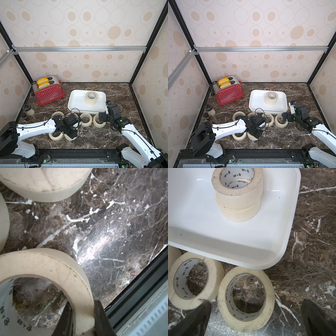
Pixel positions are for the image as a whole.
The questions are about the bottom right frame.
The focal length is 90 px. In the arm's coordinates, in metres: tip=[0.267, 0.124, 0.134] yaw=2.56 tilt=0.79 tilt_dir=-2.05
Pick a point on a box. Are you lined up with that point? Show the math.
Box: pixel (181, 211)
Going straight down, the gripper lands at: (262, 293)
Gap right in the picture ≈ -0.252 m
Gap up in the picture ≈ 0.218 m
Picture right, in the arm's axes = (cos(yaw), sin(yaw)) = (cos(2.56), sin(2.56)) = (-0.836, 0.549)
Picture up, in the arm's axes = (-sin(yaw), cos(yaw)) = (-0.549, -0.836)
Move = gap right * picture right + gap up * picture up = -0.252 * (-0.836, 0.549) + 0.218 * (-0.549, -0.836) = (0.091, -0.321) m
Goal = tip + move = (0.267, 0.124) + (0.091, -0.321) = (0.358, -0.197) m
Length of the move = sqrt(0.091^2 + (-0.321)^2) = 0.334 m
Lined up (within 0.02 m)? 0.334 >= 0.02, so no
